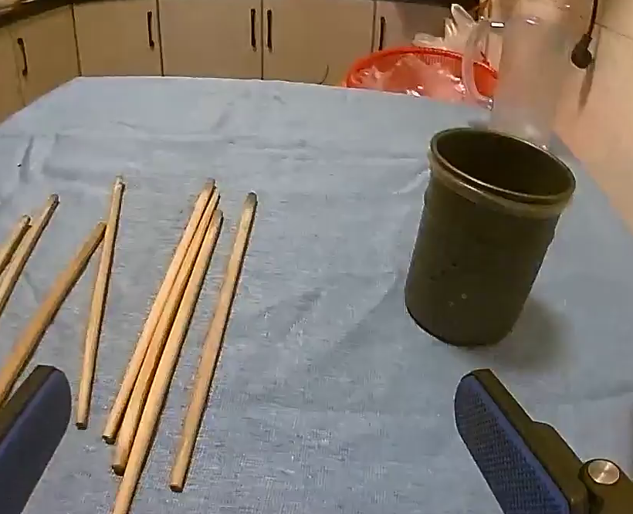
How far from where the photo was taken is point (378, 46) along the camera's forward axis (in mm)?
1433

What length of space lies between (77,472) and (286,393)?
4.22 inches

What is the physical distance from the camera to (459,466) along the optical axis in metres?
0.199

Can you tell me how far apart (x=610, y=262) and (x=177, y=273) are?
33.7 cm

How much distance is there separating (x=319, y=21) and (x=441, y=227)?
1.384 meters

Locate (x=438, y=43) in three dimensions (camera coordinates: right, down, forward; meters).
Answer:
(0.361, -0.594, 1.219)

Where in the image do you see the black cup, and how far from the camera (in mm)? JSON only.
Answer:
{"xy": [488, 245], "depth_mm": 221}

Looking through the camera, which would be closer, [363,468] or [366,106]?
[363,468]

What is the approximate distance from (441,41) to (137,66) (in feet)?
3.470

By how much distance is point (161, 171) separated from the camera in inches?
15.68

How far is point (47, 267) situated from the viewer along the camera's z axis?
11.12 inches

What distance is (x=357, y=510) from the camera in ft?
0.592

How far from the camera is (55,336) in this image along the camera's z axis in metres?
0.237

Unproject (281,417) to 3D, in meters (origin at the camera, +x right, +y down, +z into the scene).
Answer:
(-0.015, 0.076, 0.216)

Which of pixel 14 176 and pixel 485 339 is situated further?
pixel 14 176

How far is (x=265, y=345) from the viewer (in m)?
0.252

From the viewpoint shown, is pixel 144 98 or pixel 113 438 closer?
pixel 113 438

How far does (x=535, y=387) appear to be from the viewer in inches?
9.38
